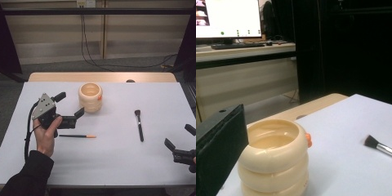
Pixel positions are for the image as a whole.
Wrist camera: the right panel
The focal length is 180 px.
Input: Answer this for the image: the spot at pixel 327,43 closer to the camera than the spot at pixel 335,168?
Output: no
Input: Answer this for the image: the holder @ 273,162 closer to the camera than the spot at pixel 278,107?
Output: yes
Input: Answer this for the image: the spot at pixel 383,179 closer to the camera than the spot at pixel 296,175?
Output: no
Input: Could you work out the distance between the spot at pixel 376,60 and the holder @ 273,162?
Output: 120 centimeters
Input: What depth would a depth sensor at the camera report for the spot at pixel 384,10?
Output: 107 centimeters
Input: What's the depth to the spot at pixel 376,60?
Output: 120 centimeters
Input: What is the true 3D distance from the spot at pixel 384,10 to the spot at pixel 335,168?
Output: 114 centimeters
